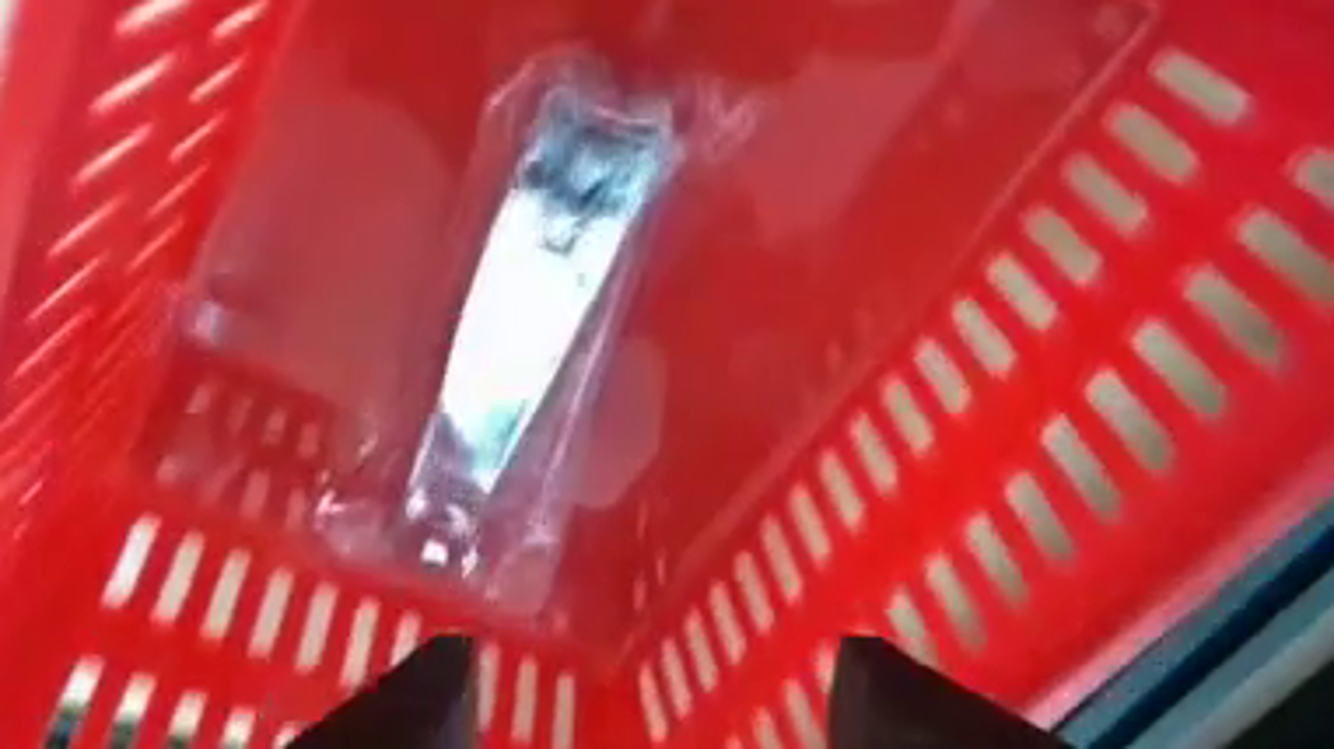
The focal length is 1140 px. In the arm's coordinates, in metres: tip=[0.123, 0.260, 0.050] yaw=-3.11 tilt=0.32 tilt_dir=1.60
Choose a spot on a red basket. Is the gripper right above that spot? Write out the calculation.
Red basket: at (1108, 309)
Going straight down, the gripper lands at: (626, 349)
Error right in the picture ≈ 0.051 m
Error up in the picture ≈ 0.019 m
Picture right, in the arm's axes = (cos(yaw), sin(yaw)) = (cos(-3.11), sin(-3.11)) = (-1.000, -0.032)
Picture up, in the arm's axes = (-sin(yaw), cos(yaw)) = (0.032, -1.000)
Move = error right × picture right + error up × picture up = 0.051 × (-1.000, -0.032) + 0.019 × (0.032, -1.000) = (-0.050, -0.021) m
New position = tip + move = (0.123, 0.260) + (-0.050, -0.021) = (0.073, 0.239) m
Distance to move = √((-0.050)² + (-0.021)²) = 0.054 m
Lined up (within 0.02 m)? 0.054 ≥ 0.02, so no
